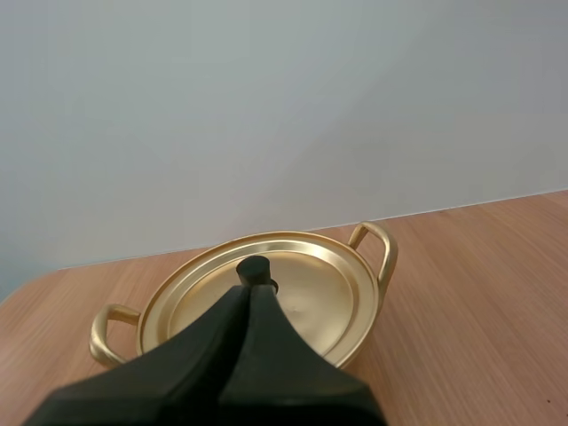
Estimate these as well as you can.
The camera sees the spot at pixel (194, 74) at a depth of 357 millimeters.
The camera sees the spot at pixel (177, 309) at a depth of 261 millimeters.
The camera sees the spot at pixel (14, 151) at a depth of 386 millimeters.
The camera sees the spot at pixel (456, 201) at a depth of 443 millimeters.
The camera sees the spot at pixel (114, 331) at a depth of 337 millimeters.
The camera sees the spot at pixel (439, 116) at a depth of 391 millimeters.
